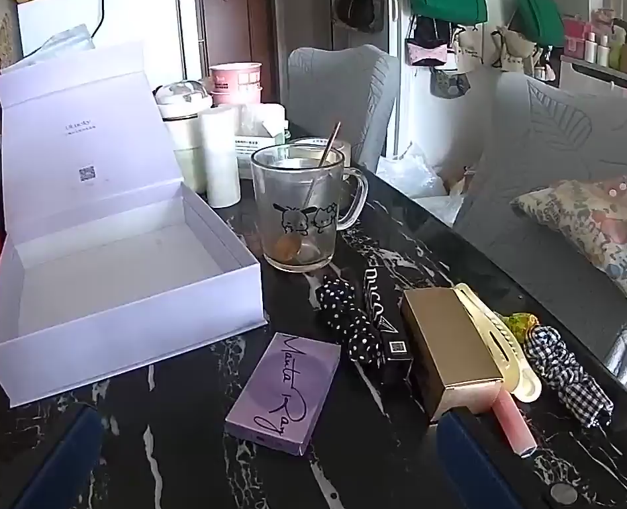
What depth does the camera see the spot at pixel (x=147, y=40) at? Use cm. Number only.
95.4
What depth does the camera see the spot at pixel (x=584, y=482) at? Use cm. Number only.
19.3
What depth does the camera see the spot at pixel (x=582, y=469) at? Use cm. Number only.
20.2
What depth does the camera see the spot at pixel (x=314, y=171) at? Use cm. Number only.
34.0
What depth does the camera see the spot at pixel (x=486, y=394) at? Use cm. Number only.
23.5
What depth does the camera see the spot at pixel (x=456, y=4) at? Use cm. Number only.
163.0
